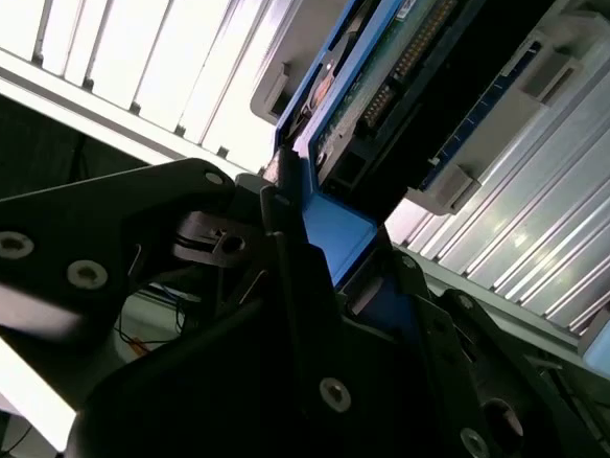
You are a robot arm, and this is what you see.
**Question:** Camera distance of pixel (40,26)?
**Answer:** 301 millimetres

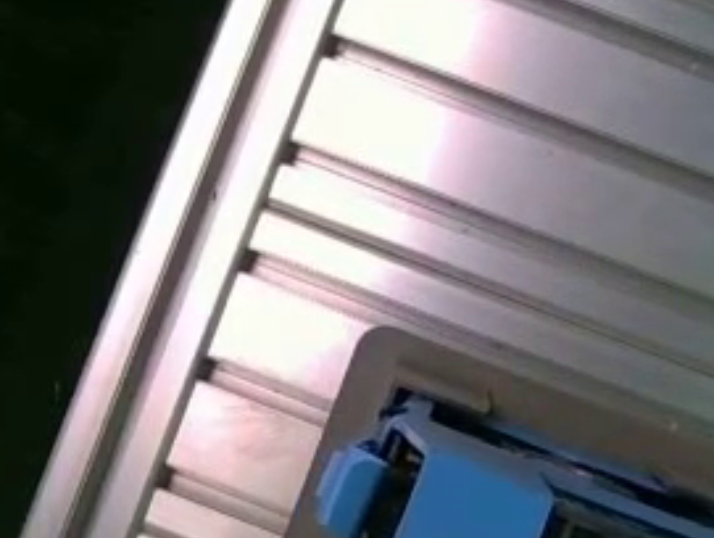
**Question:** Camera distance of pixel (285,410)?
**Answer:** 362 millimetres

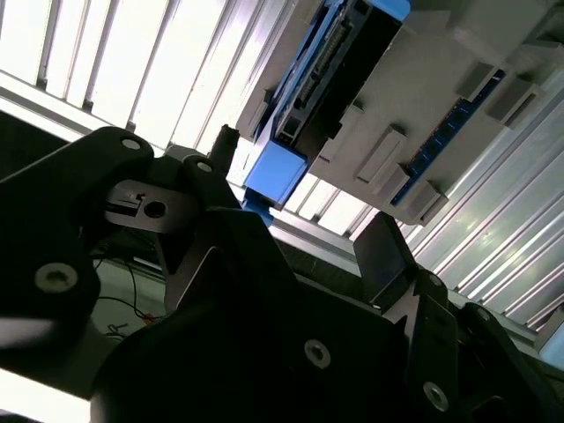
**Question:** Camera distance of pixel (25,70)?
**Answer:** 292 millimetres

